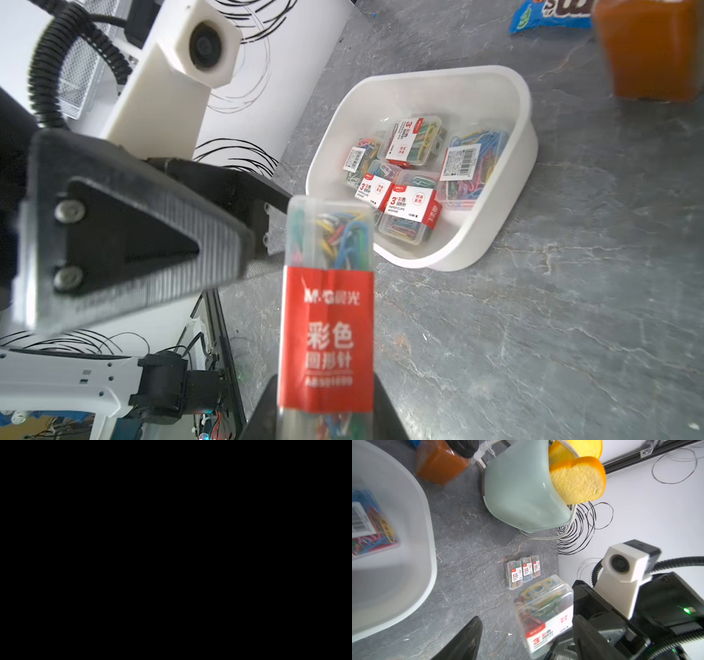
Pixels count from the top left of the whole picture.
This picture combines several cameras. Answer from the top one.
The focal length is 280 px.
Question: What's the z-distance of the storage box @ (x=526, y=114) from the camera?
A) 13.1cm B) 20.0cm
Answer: B

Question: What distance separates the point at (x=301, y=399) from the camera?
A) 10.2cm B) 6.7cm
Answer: B

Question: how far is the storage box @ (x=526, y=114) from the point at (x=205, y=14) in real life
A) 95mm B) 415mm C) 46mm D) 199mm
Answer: D

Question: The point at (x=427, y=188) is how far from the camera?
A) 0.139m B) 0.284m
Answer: B

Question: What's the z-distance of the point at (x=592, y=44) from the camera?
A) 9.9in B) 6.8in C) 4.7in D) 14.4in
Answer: A

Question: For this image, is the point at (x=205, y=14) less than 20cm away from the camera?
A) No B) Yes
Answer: B

